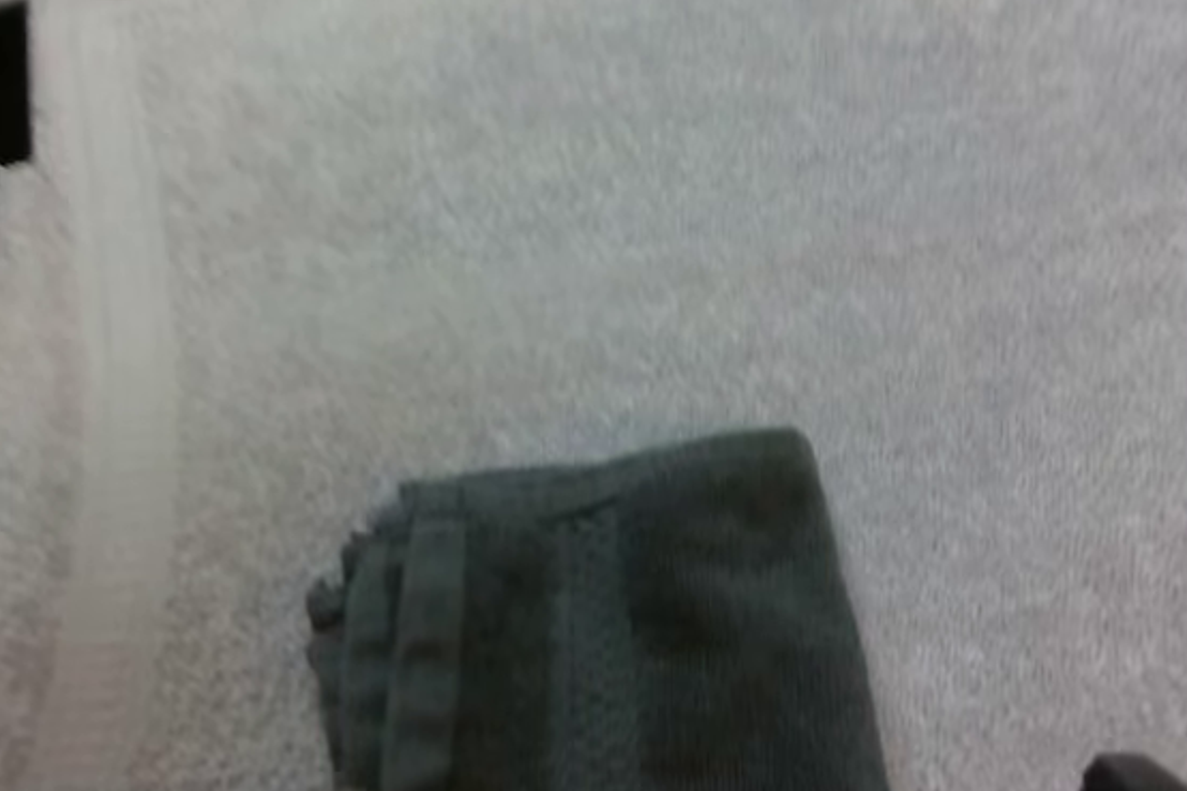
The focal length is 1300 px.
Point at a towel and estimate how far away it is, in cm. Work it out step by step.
Location: (620, 682)
Edge pixels: (326, 730), (862, 645)
Size in pixels = sqrt((862 - 326)^2 + (730 - 645)^2) = 543 px
Real size ≈ 14.6 cm
Distance = focal length * real size / size in pixels = 1300 * 14.6 / 543 = 35.0 cm
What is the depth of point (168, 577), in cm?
39.0
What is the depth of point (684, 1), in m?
0.447
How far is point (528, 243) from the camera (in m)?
0.422
